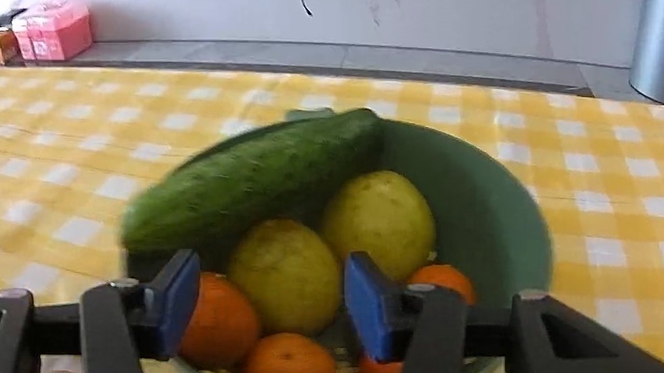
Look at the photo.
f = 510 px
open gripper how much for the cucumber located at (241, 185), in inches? 1.6 in
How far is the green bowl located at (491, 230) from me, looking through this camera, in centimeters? 25.0 cm
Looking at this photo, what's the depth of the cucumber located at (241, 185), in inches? 9.1 in
